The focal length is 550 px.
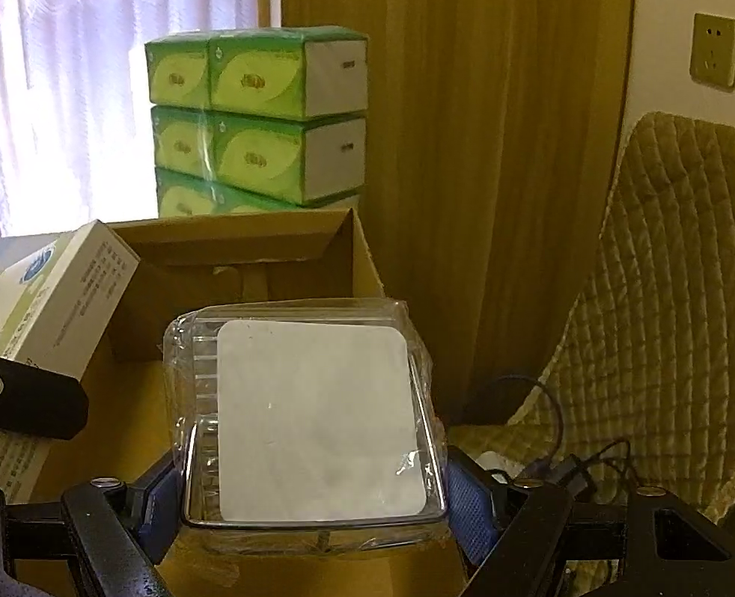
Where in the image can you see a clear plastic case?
(310, 420)

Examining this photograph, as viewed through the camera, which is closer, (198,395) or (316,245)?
(198,395)

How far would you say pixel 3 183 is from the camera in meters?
1.384

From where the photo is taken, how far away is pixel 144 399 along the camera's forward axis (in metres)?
0.407

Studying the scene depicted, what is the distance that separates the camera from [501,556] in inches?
2.76

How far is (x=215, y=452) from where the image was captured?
119 mm

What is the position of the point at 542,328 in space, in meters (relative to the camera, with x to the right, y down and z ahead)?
(0.303, 0.049, 0.938)

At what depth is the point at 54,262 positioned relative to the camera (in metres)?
0.171

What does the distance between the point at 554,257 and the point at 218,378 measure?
82.2 centimetres

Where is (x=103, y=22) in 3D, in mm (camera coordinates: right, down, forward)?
(-697, -766, 1269)

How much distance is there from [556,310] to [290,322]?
86.0 cm

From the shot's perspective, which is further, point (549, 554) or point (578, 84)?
point (578, 84)

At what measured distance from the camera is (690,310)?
0.569 meters

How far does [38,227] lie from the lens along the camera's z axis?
58.98 inches

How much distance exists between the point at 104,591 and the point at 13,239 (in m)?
0.789

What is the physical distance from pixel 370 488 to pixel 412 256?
0.710 meters

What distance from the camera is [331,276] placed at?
0.430m

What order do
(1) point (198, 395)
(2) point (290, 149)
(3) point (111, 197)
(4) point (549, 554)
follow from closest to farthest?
(4) point (549, 554) < (1) point (198, 395) < (2) point (290, 149) < (3) point (111, 197)
